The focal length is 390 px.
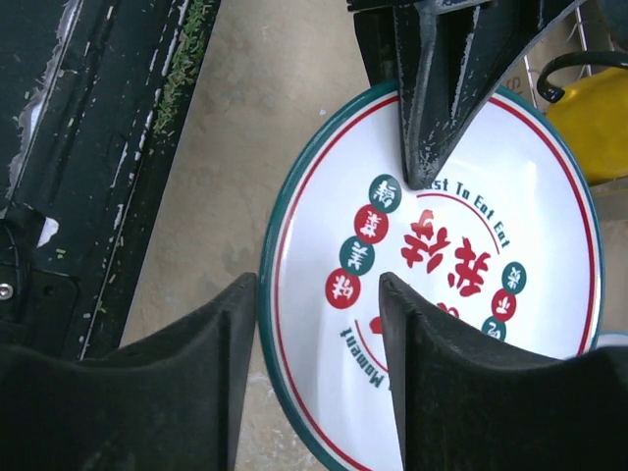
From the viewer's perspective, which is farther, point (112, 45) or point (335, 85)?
point (335, 85)

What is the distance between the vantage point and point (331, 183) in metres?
0.162

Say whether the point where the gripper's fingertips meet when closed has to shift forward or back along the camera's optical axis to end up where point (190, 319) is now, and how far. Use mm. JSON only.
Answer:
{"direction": "back", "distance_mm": 47}

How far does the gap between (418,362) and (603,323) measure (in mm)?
433

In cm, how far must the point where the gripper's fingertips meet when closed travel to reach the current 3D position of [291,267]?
1.3

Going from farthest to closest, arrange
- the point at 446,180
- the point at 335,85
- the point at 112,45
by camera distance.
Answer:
the point at 335,85, the point at 112,45, the point at 446,180

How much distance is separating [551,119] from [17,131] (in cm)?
39.0

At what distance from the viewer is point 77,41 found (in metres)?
0.247

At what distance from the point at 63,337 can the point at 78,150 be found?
11.9 centimetres

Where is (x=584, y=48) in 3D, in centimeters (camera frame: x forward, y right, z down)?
(36.5, 25.3, -18.4)

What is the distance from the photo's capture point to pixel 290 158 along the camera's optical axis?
0.987ft

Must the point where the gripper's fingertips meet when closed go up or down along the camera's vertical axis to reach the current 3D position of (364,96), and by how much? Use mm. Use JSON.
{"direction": "up", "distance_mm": 76}

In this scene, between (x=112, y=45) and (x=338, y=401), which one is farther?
(x=112, y=45)

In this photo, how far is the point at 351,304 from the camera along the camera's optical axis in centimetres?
17.7

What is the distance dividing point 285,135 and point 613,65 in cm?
24.0

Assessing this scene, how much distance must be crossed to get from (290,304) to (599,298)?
0.181m

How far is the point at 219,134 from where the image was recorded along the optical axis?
0.283m

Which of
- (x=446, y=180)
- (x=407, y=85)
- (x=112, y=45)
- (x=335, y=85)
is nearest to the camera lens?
(x=407, y=85)

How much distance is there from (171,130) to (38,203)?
0.096 metres

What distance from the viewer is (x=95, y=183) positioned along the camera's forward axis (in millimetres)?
250

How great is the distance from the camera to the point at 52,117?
0.241 meters

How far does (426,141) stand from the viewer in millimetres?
173

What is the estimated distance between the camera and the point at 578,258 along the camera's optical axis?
0.218 metres

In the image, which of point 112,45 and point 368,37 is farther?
point 112,45

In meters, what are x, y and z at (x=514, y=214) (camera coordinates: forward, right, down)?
(0.212, 0.107, -0.014)

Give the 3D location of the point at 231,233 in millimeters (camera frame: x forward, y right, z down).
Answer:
(283, -66, -6)

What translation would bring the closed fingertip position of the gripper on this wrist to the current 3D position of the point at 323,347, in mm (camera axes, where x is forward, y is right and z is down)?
(18, 2, 31)
